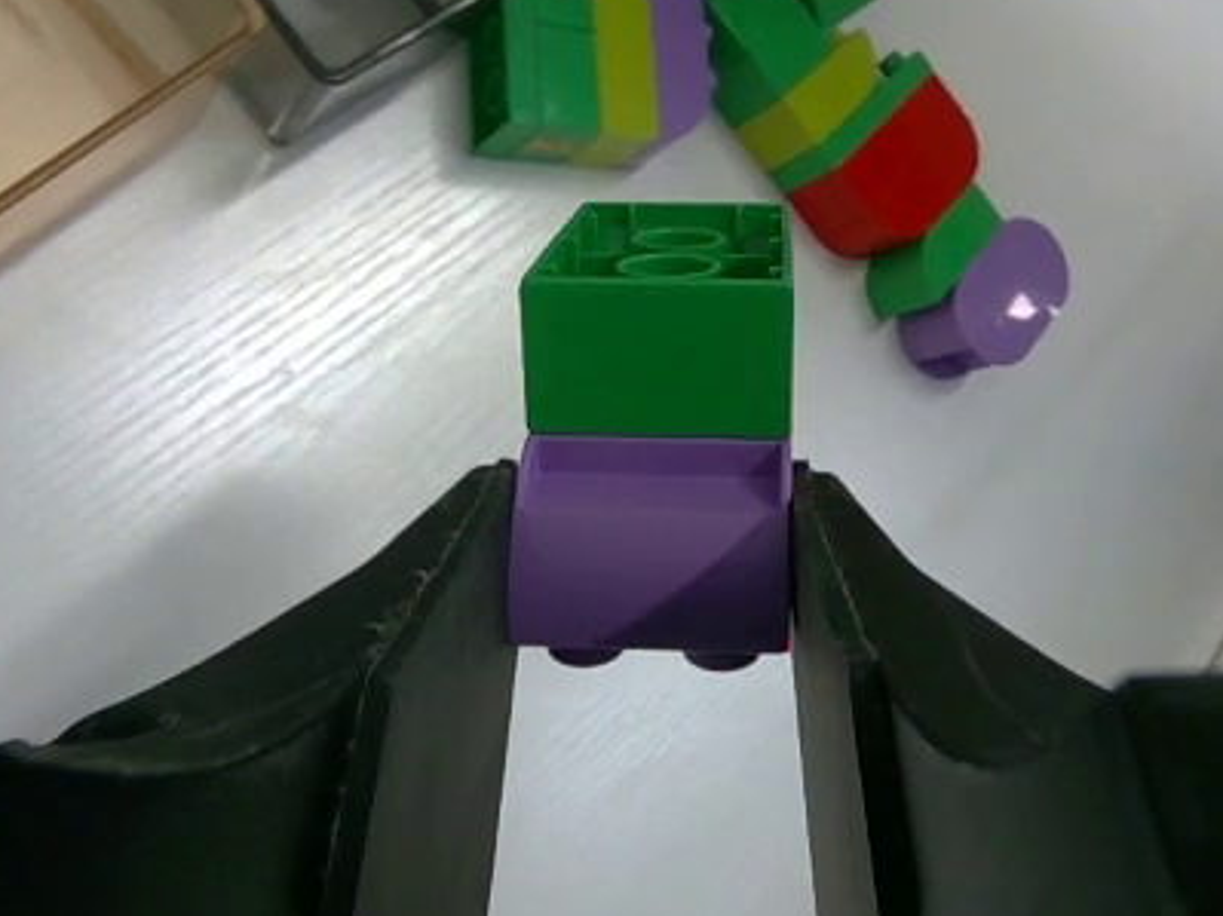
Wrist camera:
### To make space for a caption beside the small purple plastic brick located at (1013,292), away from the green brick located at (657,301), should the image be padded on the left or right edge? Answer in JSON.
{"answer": "right"}

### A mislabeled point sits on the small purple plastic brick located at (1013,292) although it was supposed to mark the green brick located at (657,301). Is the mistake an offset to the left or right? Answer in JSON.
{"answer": "right"}

